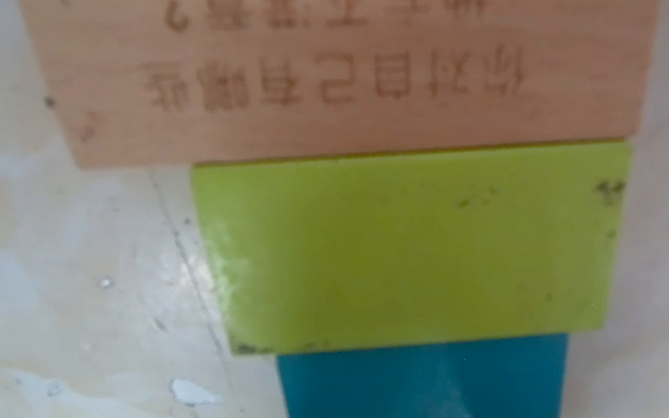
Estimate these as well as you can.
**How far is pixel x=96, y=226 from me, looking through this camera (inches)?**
3

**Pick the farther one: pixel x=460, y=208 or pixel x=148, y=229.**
pixel x=148, y=229

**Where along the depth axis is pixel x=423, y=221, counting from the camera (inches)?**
2

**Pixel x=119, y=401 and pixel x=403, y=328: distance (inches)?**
3

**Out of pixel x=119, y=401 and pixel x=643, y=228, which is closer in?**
pixel x=643, y=228

